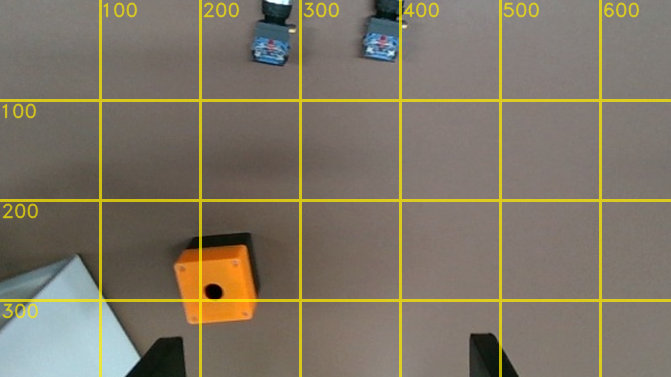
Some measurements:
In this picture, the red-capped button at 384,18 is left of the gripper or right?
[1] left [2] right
2
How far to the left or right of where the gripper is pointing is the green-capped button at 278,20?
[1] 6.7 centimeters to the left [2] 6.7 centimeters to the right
1
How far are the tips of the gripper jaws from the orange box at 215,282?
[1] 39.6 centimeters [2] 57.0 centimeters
1
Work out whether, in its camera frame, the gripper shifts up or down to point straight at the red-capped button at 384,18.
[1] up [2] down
1
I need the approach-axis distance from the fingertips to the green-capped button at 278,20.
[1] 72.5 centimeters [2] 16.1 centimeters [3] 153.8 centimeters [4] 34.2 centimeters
4
